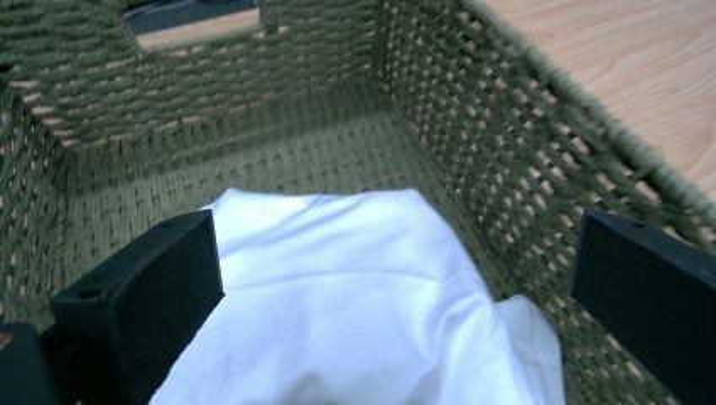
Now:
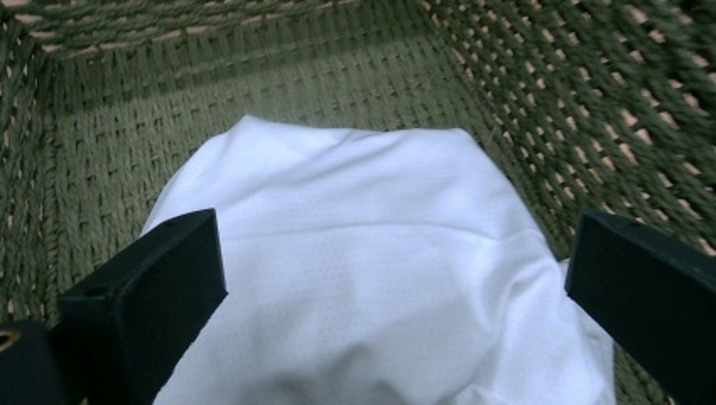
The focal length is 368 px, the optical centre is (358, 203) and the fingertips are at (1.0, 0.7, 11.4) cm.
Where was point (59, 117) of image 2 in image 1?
[71, 199]
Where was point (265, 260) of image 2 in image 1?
[237, 308]
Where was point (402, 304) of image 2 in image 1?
[351, 339]
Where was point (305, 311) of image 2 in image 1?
[267, 348]
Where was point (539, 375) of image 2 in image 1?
[475, 397]
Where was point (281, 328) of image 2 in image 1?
[246, 363]
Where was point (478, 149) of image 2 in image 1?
[426, 205]
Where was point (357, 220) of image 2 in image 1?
[315, 270]
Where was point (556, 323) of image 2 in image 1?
[488, 349]
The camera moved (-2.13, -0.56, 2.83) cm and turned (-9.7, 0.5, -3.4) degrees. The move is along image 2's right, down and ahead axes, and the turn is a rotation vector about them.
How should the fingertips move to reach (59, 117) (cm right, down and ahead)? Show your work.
In image 1: (71, 199)
Lens distortion: small
With the camera's turn undone = (71, 199) rotated by (9.7, -0.5, 3.4) degrees = (62, 118)
Parallax in x = 62 - 59 = 3 px, too small to triangulate
Depth by eye: about 21.8 cm
Right of the camera: about -17.9 cm
Down from the camera: about -5.2 cm
From the fingertips = (right, down, depth) - fingertips = (-17.9, -5.2, 21.8) - (1.0, 0.7, 11.4) = (-18.9, -5.9, 10.4) cm
Would the fingertips close on that exact spot? no
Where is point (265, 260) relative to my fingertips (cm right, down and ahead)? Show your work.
In image 1: (237, 308)
Lens distortion: small
With the camera's turn undone = (237, 308) rotated by (9.7, -0.5, 3.4) degrees = (233, 236)
Parallax in x = 233 - 265 = -32 px
Pixels from centre = 233 - 358 = -125 px
Depth = (focal length * move right - pixels from centre * move ahead) / parallax = (368 * (-2.13) - (-125) * 2.83) / (-32) = (-783.84 - (-353.75)) / (-32) = -430.09 / (-32) = 13.4 cm
Right of the camera = (x - centre x) * depth / focal length = (265 - 358) * 13.4 / 368 = -3.4 cm
Down from the camera = (y - centre y) * depth / focal length = (260 - 203) * 13.4 / 368 = 2.1 cm
From the fingertips = (right, down, depth) - fingertips = (-3.4, 2.1, 13.4) - (1.0, 0.7, 11.4) = (-4.4, 1.4, 2.0) cm
Would the fingertips close on that exact spot? no
